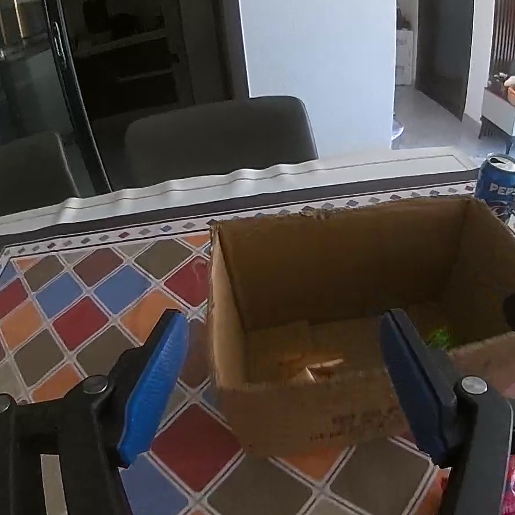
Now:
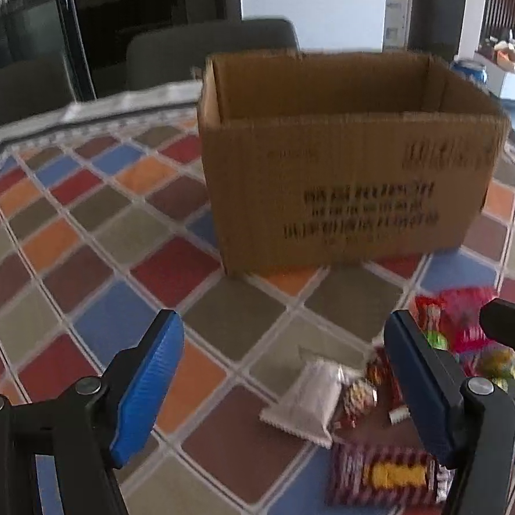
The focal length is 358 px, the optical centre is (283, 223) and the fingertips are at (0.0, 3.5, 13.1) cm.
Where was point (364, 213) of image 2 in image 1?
[395, 416]
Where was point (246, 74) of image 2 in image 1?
[259, 241]
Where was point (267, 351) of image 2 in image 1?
out of view
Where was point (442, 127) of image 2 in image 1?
[484, 351]
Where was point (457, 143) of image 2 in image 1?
[500, 356]
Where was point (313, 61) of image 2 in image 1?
[335, 220]
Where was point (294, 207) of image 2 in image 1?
[321, 424]
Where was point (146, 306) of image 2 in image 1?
[171, 485]
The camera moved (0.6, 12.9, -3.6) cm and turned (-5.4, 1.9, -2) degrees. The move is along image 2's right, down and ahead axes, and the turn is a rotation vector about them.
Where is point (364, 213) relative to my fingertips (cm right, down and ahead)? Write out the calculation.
Same point in image 1: (395, 416)
Lens distortion: too large to triangulate
Depth by eye ≈ 26.9 cm
Right of the camera = (x - centre x) × depth / focal length = (364 - 283) × 26.9 / 358 = 6.1 cm
Down from the camera = (y - centre y) × depth / focal length = (213 - 223) × 26.9 / 358 = -0.8 cm
Offset = (right, down, depth) - fingertips = (6.1, -0.8, 26.9) - (0.0, 3.5, 13.1) = (6.1, -4.3, 13.8) cm
Between the fingers? no
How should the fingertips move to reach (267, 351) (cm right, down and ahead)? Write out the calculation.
Same point in image 1: out of view, so can't triangulate
Depth by eye ≈ 26.0 cm
Right of the camera ≈ -1.2 cm
Down from the camera ≈ 9.8 cm
Offset = (right, down, depth) - fingertips = (-1.2, 9.8, 26.0) - (0.0, 3.5, 13.1) = (-1.2, 6.3, 12.9) cm
Between the fingers? no
